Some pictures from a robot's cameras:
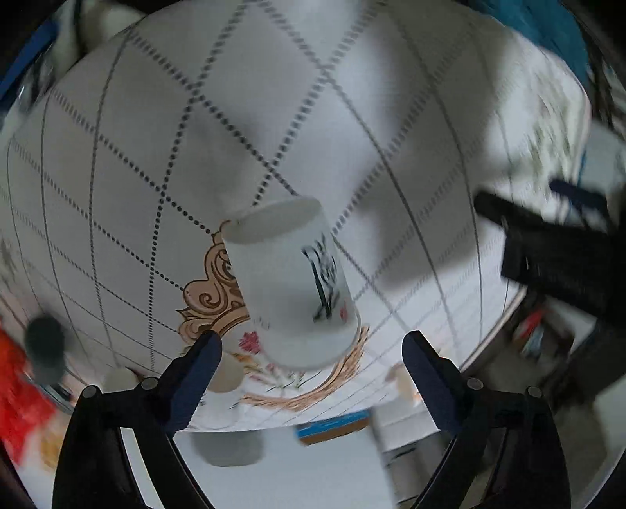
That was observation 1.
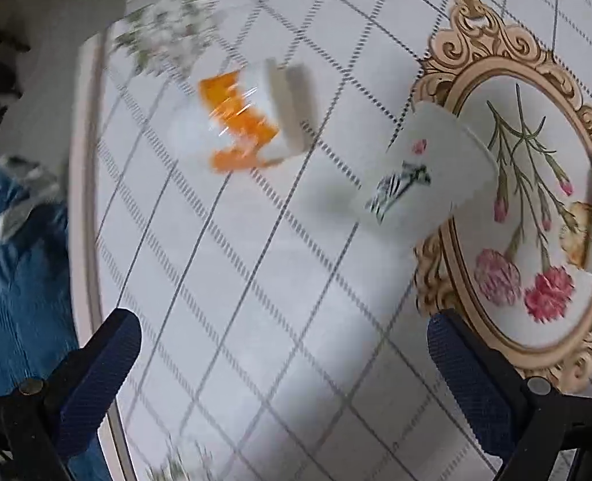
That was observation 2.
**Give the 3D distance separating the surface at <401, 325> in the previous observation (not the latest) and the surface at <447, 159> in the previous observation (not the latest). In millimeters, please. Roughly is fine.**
Looks like 185 millimeters.

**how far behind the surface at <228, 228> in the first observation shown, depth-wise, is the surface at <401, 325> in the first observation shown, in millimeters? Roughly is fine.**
I'd say 110 millimeters.

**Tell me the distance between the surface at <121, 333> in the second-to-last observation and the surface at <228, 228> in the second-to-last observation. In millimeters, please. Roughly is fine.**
Best guess: 197 millimeters.

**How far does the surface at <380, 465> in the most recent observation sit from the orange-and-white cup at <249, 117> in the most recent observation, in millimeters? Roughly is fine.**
310 millimeters

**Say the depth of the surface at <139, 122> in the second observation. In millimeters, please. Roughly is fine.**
337 millimeters.

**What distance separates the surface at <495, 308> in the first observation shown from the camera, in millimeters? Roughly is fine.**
Maybe 291 millimeters.

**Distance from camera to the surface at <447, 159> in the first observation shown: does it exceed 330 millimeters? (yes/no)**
no

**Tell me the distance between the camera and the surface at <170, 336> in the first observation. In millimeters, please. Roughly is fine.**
Approximately 212 millimeters.

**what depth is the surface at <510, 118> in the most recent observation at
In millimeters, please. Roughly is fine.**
It's 250 millimeters away.

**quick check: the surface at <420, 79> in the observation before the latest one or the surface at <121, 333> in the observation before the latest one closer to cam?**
the surface at <420, 79> in the observation before the latest one

